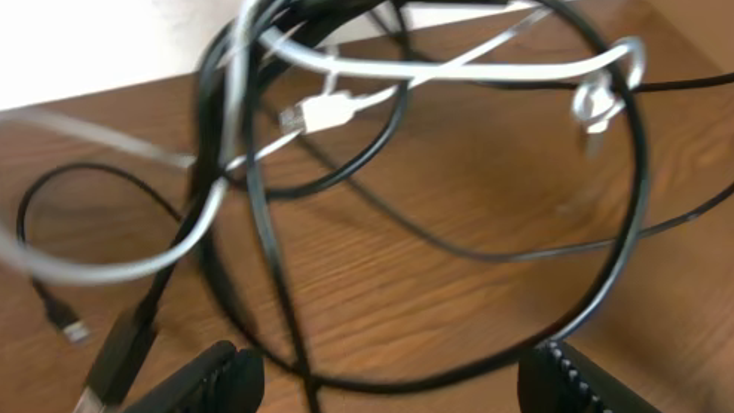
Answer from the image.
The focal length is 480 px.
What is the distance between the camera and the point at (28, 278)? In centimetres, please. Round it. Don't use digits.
thirty-seven centimetres
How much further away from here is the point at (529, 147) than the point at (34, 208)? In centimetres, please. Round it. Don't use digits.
eighteen centimetres
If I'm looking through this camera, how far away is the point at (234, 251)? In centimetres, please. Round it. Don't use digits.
forty-two centimetres
